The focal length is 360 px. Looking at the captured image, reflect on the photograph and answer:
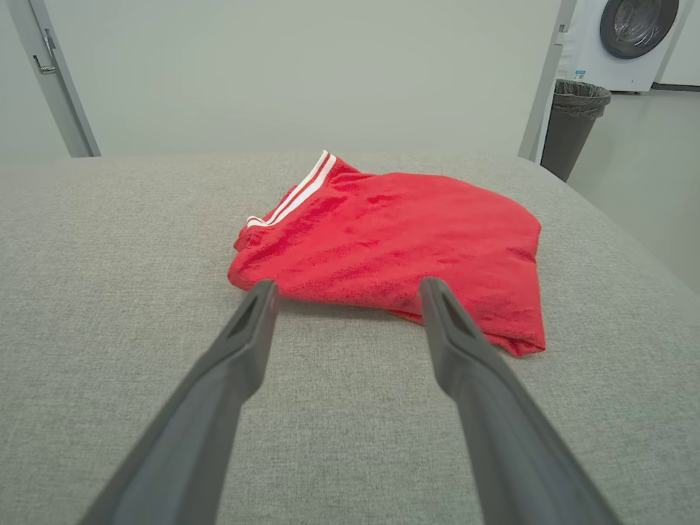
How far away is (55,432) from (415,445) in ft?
0.607

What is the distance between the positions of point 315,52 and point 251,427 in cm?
66.4

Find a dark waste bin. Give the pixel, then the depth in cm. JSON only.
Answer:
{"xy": [573, 124], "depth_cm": 116.2}

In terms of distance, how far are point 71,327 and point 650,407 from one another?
1.123ft

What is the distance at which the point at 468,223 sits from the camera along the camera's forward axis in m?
0.266

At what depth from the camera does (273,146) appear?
75.9 cm

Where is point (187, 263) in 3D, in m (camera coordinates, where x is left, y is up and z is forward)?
(0.118, -0.001, 0.257)

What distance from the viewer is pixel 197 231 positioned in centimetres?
28.7

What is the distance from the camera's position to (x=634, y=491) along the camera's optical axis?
0.170m

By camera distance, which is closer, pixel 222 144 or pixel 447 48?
pixel 447 48

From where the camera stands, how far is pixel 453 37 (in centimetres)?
64.2

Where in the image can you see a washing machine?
(628,36)

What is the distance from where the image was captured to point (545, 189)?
40.5cm

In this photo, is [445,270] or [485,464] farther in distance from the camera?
[445,270]

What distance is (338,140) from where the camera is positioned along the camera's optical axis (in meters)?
0.752

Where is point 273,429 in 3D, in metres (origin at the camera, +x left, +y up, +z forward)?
(0.039, -0.086, 0.183)

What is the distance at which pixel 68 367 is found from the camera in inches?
7.77

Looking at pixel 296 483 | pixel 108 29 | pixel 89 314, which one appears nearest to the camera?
pixel 296 483

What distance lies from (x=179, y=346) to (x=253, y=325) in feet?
0.504
